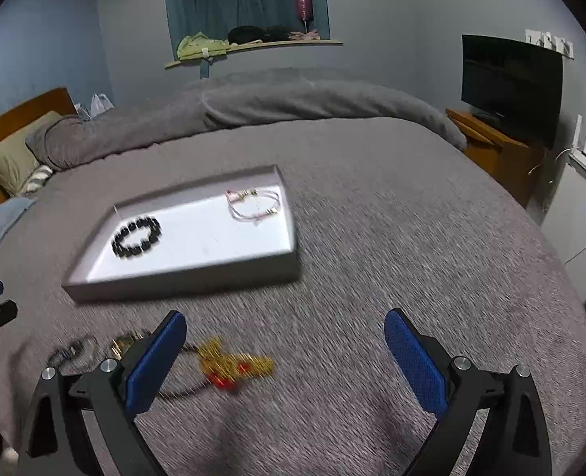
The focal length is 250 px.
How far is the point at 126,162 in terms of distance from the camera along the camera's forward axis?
62.4 centimetres

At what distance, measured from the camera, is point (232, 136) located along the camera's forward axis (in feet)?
2.05

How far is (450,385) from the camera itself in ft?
0.18

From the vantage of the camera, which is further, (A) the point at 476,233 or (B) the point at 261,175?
(B) the point at 261,175

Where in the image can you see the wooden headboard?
(1, 122)

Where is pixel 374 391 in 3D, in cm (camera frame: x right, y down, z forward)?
(6.1, 11.2, 14.9)

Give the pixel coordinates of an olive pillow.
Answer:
[13,158]

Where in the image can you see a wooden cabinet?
(495, 150)

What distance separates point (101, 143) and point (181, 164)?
59.6 centimetres

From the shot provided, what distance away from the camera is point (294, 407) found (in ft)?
0.48

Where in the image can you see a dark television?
(511,82)

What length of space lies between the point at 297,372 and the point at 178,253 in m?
0.20

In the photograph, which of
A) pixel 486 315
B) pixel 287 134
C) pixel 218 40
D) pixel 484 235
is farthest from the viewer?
pixel 218 40

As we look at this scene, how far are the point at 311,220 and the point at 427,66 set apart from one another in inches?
90.89

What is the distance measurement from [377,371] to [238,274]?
143mm

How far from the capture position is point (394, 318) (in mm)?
101

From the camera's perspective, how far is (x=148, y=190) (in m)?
0.43

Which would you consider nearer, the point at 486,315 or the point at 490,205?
the point at 486,315

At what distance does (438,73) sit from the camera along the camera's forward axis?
144.8 cm

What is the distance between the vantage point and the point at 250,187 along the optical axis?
36.4cm

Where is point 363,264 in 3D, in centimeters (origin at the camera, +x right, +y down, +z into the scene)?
(6.8, 2.5, 23.3)
